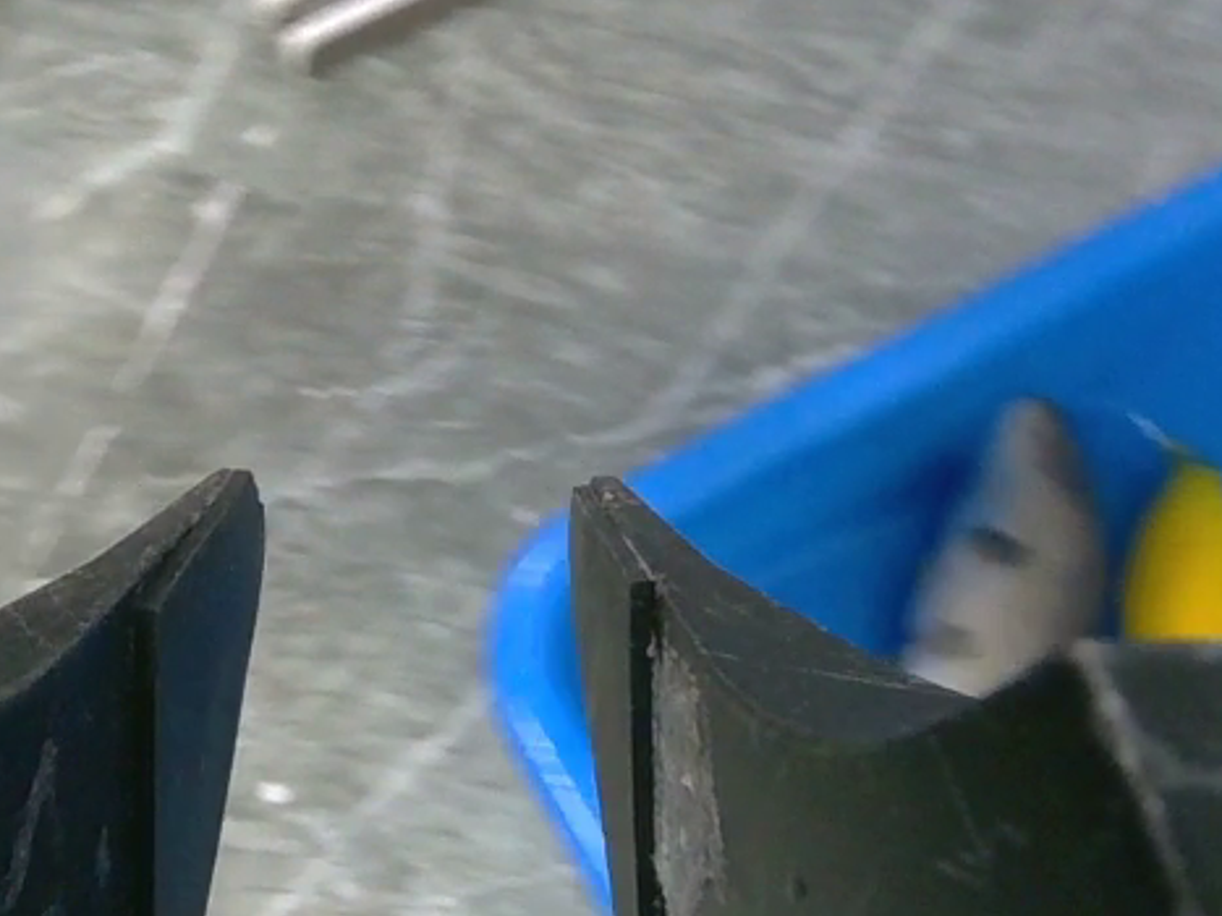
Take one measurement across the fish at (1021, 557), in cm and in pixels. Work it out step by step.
True span ≈ 5.7 cm
Opposite edges: (947, 522), (1105, 598)
Apparent span = √((1105 - 947)² + (598 - 522)²) = 175 px
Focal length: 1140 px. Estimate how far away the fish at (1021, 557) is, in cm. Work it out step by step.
Depth = focal length · true span / apparent span = 1140 · 5.7 / 175 = 37.1 cm
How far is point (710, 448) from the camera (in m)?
0.302
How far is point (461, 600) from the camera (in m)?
0.412
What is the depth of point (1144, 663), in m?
0.034
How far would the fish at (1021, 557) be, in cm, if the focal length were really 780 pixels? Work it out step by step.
Depth = focal length · true span / apparent span = 780 · 5.7 / 175 = 25.4 cm
